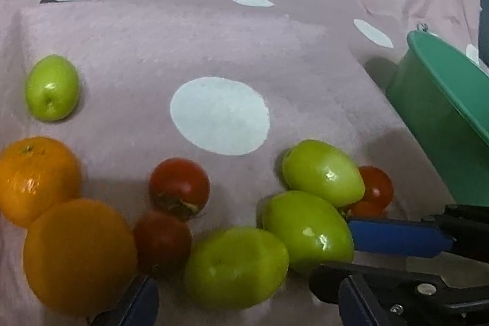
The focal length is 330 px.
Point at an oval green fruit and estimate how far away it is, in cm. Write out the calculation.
Pixel: (239, 266)
Edge pixels: (185, 267), (288, 267)
Span in pixels = 288 - 185 = 103 px
Real span ≈ 4.3 cm
Distance from the camera = focal length * real span / span in pixels = 330 * 4.3 / 103 = 13.8 cm
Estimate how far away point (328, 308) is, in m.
0.160
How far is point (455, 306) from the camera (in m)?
0.087
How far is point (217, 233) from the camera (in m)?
0.139
